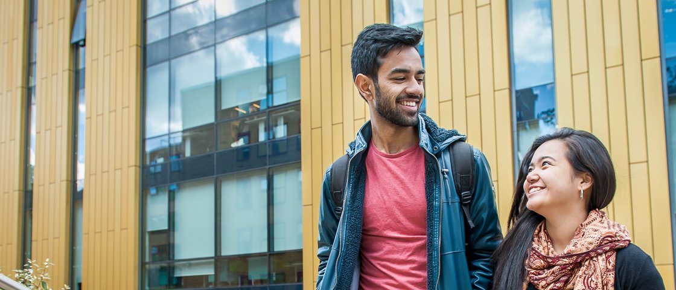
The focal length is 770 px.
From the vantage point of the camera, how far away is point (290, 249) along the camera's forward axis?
1315cm

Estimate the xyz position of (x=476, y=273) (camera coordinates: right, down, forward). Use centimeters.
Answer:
(61, 57, 341)

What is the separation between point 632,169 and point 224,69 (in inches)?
320

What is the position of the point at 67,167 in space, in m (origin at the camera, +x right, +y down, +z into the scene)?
(-6.05, 0.49, 17.19)

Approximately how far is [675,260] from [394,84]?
268 inches

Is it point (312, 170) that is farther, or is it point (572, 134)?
point (312, 170)

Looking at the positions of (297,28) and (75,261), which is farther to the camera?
(75,261)

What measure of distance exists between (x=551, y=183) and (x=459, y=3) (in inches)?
322

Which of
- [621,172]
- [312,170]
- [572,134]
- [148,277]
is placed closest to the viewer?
[572,134]

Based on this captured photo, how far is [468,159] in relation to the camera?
352 centimetres

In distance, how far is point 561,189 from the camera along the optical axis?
10.6ft

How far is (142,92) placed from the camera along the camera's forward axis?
53.2 feet

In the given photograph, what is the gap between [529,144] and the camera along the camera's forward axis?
10.3m

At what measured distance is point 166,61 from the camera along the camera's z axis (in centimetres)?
1588

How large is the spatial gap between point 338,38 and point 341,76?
64 centimetres

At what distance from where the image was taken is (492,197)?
3.50m

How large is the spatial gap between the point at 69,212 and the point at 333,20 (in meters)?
8.23

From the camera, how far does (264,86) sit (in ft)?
45.8

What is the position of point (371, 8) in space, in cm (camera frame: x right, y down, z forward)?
(53, -216, 1219)

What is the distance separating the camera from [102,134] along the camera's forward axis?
16406 mm

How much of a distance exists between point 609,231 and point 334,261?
1245 mm

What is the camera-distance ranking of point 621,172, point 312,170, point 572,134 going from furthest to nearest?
point 312,170 → point 621,172 → point 572,134

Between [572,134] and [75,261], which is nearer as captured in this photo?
[572,134]
